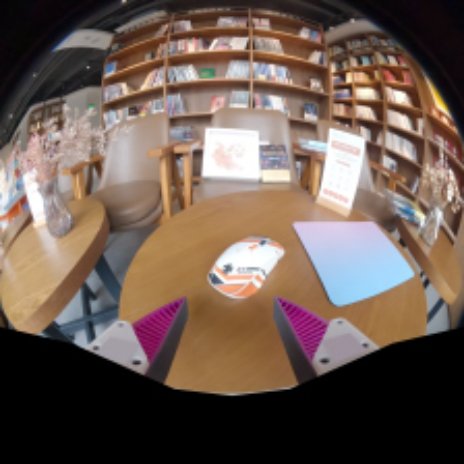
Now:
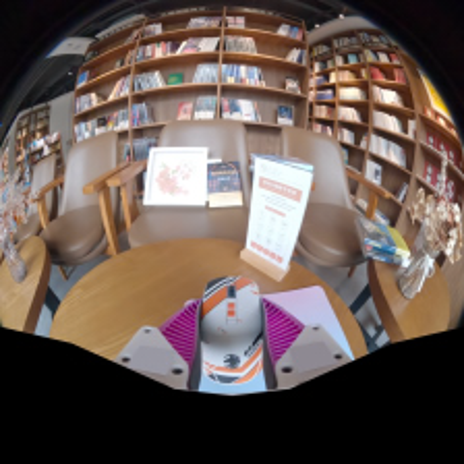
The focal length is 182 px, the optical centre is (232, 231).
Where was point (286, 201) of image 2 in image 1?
[350, 156]
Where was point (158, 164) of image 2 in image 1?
[213, 142]
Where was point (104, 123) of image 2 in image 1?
[136, 112]
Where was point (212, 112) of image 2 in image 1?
[245, 106]
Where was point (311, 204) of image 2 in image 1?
hidden
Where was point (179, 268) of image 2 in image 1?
[273, 205]
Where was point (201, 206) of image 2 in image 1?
[255, 180]
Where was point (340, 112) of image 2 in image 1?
[357, 111]
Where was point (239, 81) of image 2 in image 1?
[269, 79]
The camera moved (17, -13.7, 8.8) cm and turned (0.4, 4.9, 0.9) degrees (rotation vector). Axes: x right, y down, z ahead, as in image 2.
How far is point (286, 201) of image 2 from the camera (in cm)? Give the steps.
In image 1: (350, 156)
Lens distortion: too large to triangulate
Depth: about 27.9 cm
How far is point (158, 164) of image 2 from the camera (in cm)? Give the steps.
In image 1: (213, 142)
Lens distortion: too large to triangulate
Depth: about 75.6 cm
